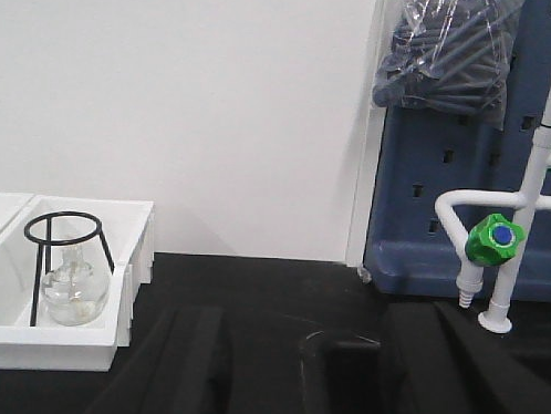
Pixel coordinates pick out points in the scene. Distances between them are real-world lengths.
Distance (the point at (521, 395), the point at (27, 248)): 71cm.
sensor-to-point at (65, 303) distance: 66cm.
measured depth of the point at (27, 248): 70cm.
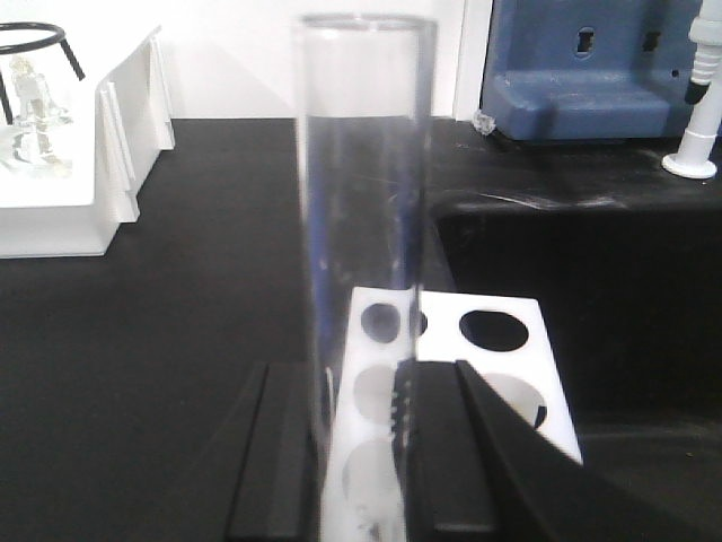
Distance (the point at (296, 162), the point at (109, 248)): 19cm.
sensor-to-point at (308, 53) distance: 8cm.
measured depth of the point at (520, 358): 18cm.
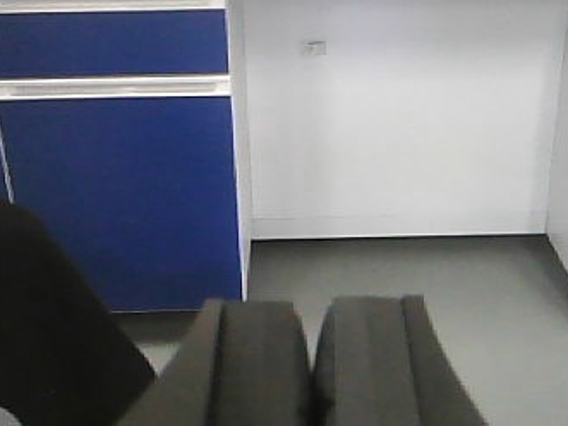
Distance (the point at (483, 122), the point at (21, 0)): 96cm.
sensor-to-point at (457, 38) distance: 168cm.
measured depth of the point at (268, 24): 168cm.
